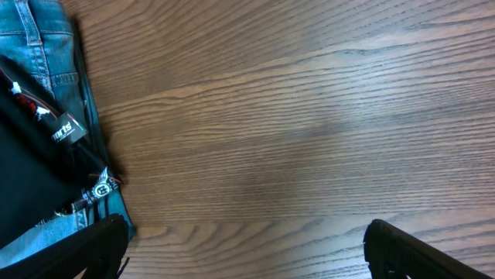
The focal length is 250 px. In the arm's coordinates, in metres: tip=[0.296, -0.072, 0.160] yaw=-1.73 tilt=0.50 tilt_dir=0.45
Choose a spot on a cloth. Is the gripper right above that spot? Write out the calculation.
Cloth: at (36, 33)
Where the gripper would land: (295, 165)
Gap right in the image: about -0.279 m
Gap up in the image: about 0.137 m
Image right, in the arm's axes = (cos(yaw), sin(yaw)) = (cos(-1.73), sin(-1.73)) = (-0.159, -0.987)
Image up, in the arm's axes = (-sin(yaw), cos(yaw)) = (0.987, -0.159)
Move = gap right * image right + gap up * image up = -0.279 * (-0.159, -0.987) + 0.137 * (0.987, -0.159) = (0.180, 0.254) m
Target = tip + move = (0.296, -0.072) + (0.180, 0.254) = (0.476, 0.182) m
Length of the move = sqrt(0.180^2 + 0.254^2) = 0.311 m
Lined up (within 0.02 m)? 0.311 >= 0.02, so no
